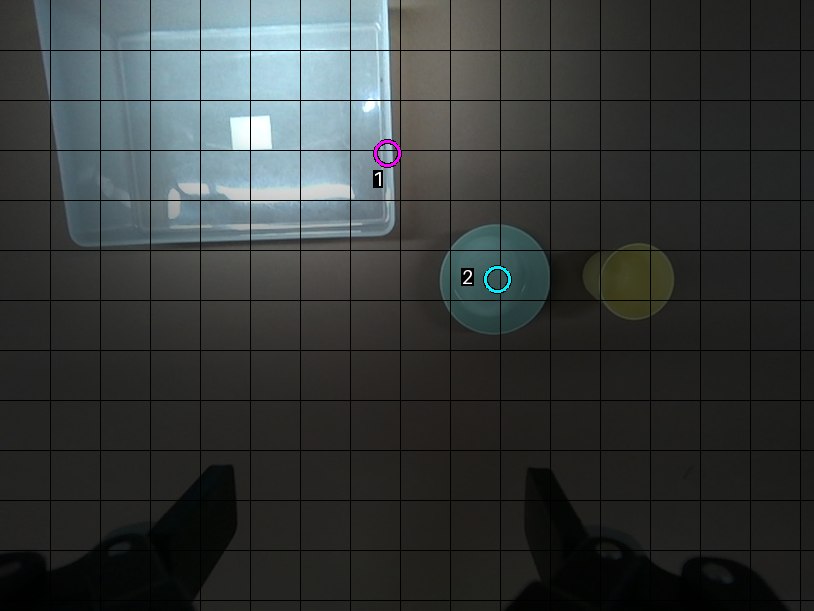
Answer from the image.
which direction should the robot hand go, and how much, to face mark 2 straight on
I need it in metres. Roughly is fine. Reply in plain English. 0.11m right and 0.06m up in the gripper's frame.
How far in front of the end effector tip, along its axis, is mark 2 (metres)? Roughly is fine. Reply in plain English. 0.42m along the approach axis.
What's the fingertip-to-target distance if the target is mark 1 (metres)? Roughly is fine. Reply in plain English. Close to 0.38m.
